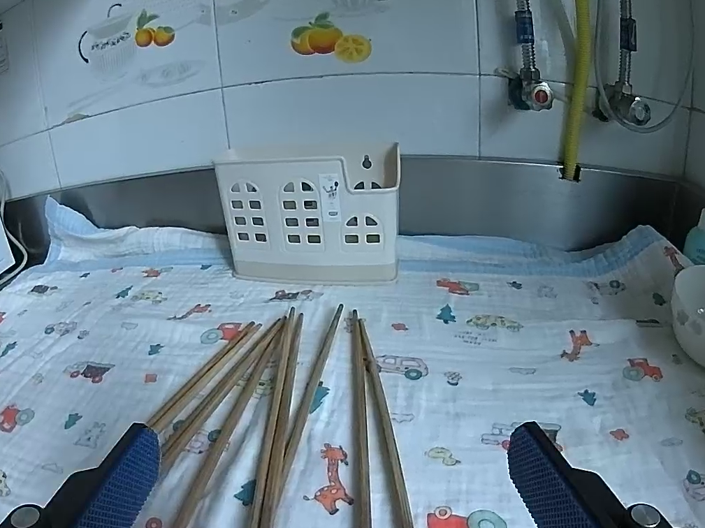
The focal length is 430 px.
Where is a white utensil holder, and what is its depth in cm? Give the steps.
Pixel: (309, 214)
Opposite edges: (225, 216), (398, 212)
Apparent size = √((398 − 225)² + (216 − 212)²) = 173 px
Real size ≈ 18.9 cm
Distance = focal length × real size ÷ apparent size = 430 × 18.9 ÷ 173 = 47.0 cm
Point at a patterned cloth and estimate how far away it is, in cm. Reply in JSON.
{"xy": [488, 333], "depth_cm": 37.2}
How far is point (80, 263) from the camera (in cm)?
59.6
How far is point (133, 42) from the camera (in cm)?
48.1
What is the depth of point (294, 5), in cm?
44.1
